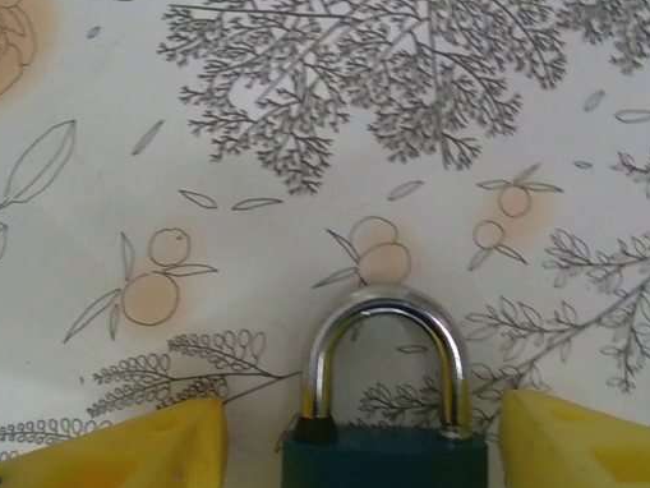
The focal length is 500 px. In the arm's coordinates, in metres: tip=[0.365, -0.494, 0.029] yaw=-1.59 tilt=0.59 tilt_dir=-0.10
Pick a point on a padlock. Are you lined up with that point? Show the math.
Padlock: pixel (359, 484)
Going straight down, the gripper lands at: (363, 419)
Offset right in the image ≈ -0.001 m
Offset up in the image ≈ -0.009 m
Image right, in the arm's axes = (cos(yaw), sin(yaw)) = (cos(-1.59), sin(-1.59)) = (-0.019, -1.000)
Image up, in the arm's axes = (-sin(yaw), cos(yaw)) = (1.000, -0.019)
Move = offset right × image right + offset up × image up = -0.001 × (-0.019, -1.000) + (-0.009) × (1.000, -0.019) = (-0.009, 0.001) m
New position = tip + move = (0.365, -0.494) + (-0.009, 0.001) = (0.356, -0.493) m
Length of the move = √((-0.009)² + 0.001²) = 0.009 m
Lined up (within 0.02 m)? 0.009 < 0.02, so yes
